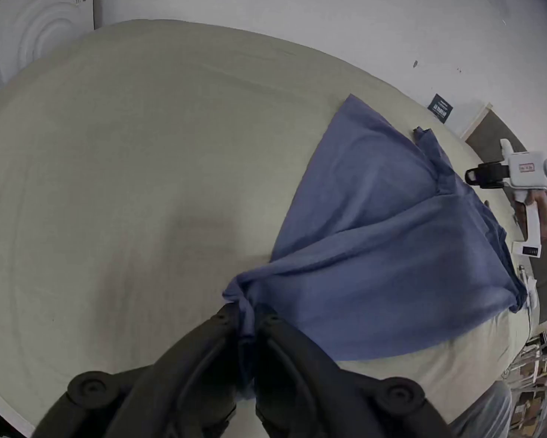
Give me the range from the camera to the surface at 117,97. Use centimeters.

18.4

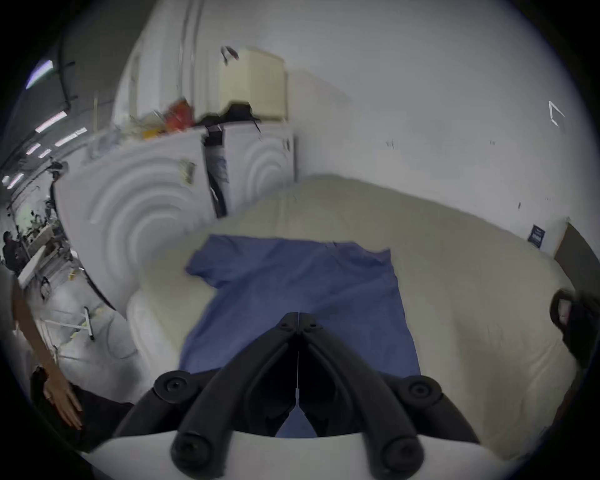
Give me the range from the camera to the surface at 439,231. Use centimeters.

52.2

